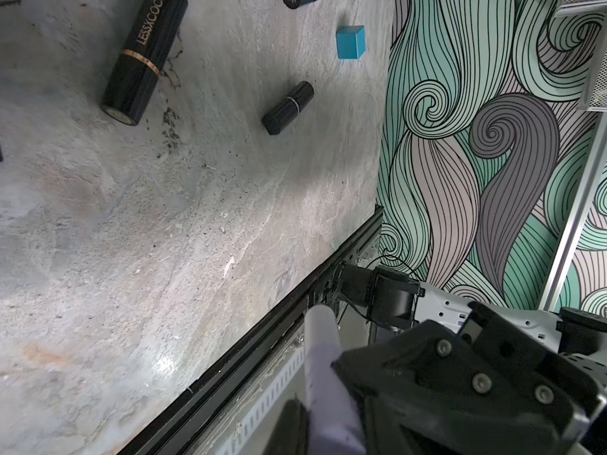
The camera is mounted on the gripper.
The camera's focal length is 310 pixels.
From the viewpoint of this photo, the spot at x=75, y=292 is 18.9 cm away.
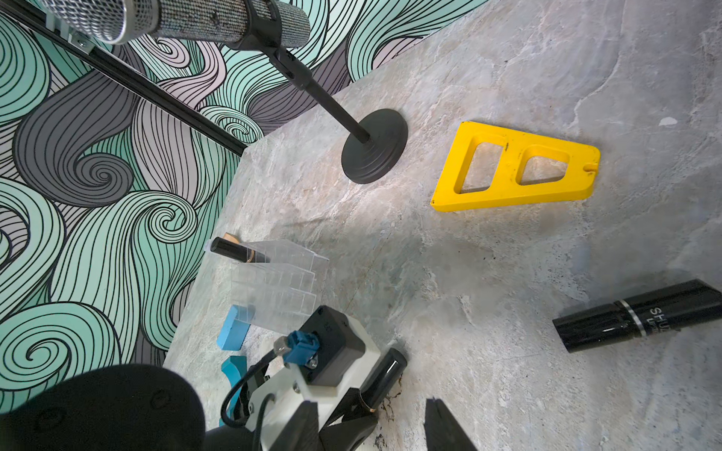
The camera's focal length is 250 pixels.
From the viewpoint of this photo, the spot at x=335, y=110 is 28.5 cm away.
